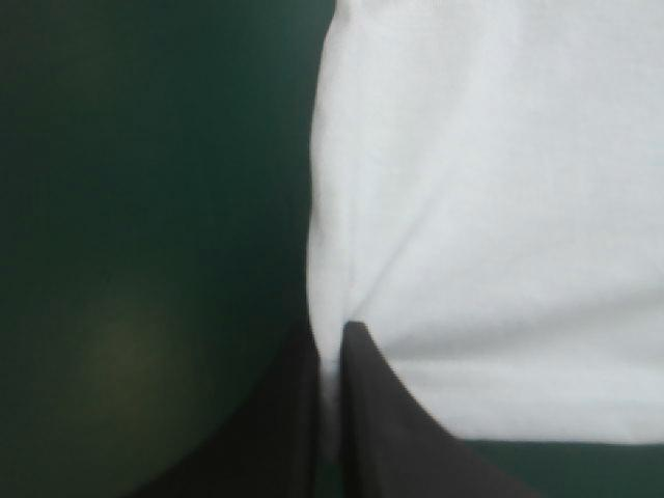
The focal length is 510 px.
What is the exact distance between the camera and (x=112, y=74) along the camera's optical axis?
0.20m

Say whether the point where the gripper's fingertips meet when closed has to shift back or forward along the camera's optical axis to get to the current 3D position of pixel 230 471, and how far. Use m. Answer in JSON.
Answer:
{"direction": "back", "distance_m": 0.057}

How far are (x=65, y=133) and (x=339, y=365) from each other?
6.22 inches

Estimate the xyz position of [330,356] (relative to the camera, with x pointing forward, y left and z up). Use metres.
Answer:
(0.105, -0.001, -0.027)

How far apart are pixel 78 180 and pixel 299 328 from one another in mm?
130

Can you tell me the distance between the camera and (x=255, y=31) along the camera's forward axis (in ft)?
0.66

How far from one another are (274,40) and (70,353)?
0.14m

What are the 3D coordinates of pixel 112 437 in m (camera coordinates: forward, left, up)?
(0.188, 0.078, -0.078)

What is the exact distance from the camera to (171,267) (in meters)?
0.19

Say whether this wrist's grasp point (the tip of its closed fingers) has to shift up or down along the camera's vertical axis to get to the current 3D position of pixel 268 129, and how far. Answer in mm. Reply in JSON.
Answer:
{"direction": "up", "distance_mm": 68}

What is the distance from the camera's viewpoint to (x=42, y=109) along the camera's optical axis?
0.20 meters

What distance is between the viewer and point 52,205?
7.77 inches

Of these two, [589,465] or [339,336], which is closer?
[339,336]

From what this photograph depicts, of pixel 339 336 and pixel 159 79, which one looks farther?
pixel 159 79

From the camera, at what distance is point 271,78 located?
0.20m

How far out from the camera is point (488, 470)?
0.06 meters

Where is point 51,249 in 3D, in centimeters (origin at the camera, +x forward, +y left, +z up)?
(19.6, 10.4, -1.0)

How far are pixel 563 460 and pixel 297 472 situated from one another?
144mm

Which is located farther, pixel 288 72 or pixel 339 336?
pixel 288 72

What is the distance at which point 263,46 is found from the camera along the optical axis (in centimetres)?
20.0

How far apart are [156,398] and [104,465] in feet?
0.10

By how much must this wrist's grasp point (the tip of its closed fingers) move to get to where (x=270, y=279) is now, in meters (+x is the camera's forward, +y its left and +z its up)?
(0.072, 0.023, 0.010)

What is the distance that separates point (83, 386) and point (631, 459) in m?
0.19

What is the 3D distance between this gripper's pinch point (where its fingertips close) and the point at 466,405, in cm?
6.6

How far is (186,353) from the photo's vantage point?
190 millimetres
